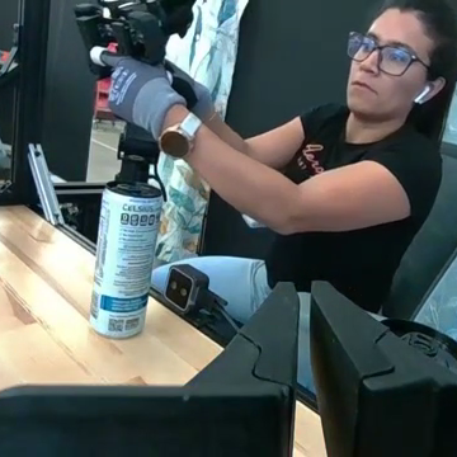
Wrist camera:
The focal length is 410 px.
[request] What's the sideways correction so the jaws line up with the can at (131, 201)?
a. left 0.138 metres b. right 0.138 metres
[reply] a
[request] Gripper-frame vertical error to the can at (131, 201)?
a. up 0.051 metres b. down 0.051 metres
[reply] b
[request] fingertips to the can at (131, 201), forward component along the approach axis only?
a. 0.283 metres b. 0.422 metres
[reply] a
